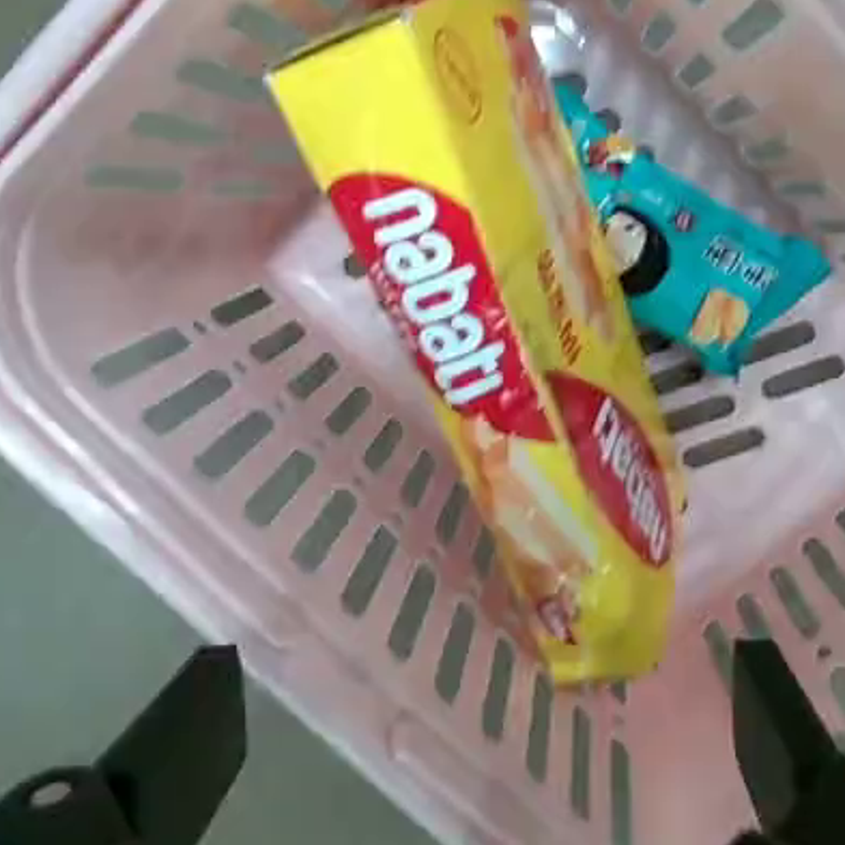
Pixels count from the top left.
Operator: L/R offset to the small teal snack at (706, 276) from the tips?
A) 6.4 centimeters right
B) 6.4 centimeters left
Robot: A
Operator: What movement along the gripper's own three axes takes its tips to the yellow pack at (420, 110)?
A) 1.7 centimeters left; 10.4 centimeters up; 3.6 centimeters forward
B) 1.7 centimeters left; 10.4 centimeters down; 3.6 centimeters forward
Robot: A
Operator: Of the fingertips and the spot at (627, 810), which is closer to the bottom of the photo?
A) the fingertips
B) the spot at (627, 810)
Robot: B
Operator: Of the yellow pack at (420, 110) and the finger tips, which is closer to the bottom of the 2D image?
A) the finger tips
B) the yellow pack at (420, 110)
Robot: A
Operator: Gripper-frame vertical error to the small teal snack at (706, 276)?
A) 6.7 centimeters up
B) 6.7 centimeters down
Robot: A
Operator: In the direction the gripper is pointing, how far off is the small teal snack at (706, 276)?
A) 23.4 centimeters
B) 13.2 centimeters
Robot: B
